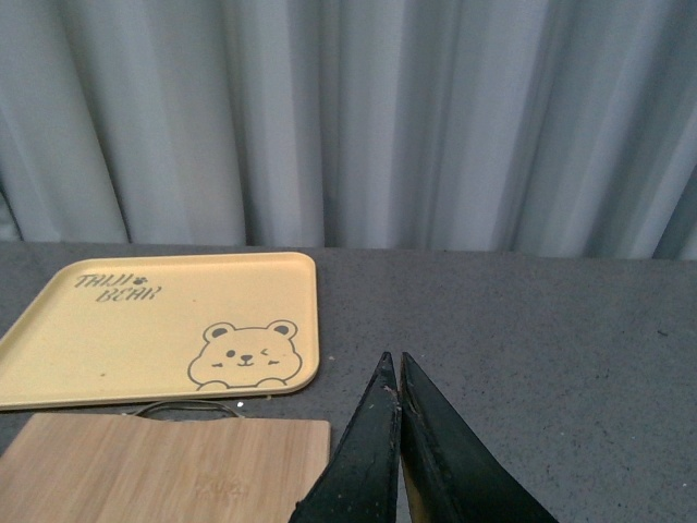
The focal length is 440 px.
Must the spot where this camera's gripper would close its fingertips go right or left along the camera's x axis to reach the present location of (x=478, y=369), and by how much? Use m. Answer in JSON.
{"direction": "right", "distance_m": 0.116}

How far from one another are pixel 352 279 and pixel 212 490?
0.300m

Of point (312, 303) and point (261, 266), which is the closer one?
point (312, 303)

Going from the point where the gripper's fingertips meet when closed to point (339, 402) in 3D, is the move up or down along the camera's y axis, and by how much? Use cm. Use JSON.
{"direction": "down", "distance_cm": 9.6}

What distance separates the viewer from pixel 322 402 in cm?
37.8

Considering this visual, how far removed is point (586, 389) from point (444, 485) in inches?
15.62

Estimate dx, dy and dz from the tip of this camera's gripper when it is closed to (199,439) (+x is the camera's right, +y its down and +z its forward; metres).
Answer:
(-0.122, 0.109, 0.228)

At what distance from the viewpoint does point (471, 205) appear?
23.25 inches

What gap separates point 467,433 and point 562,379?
384 millimetres

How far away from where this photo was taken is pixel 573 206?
1.903 ft

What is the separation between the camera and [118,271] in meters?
0.548

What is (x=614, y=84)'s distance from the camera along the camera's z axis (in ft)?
1.608

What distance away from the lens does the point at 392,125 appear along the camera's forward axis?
527mm

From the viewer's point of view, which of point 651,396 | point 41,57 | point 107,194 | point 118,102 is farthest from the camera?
point 107,194

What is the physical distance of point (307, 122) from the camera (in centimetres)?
53.6

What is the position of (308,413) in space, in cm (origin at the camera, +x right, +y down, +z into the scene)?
(-3.4, 12.5, 36.9)

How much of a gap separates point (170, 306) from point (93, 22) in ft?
1.067

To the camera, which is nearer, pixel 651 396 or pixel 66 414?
pixel 66 414

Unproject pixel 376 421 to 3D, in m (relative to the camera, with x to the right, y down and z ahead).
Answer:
(0.005, 0.027, 0.075)

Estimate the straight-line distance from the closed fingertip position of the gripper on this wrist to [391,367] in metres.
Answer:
0.007

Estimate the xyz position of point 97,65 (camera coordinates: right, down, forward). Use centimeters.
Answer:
(-29.4, -23.5, 50.1)

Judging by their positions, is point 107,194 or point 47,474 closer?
point 47,474

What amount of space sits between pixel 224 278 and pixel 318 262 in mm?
122

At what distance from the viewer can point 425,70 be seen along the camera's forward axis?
1.691 feet

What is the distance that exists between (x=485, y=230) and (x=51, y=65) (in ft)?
1.837

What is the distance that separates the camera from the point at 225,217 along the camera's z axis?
23.47 inches

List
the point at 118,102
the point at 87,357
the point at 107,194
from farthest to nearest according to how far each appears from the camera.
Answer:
the point at 107,194
the point at 118,102
the point at 87,357
